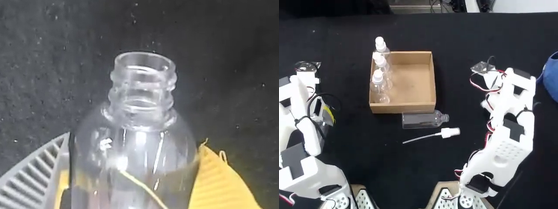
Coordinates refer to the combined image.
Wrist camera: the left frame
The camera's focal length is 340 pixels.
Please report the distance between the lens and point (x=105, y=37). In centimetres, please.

14.2 centimetres

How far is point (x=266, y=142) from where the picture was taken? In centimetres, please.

17.5 centimetres

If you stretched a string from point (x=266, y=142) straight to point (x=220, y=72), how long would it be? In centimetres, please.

4.8 centimetres

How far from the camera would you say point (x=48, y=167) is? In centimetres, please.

10.9 centimetres

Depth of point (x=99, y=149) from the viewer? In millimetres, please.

110 millimetres

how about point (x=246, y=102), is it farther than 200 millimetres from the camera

No

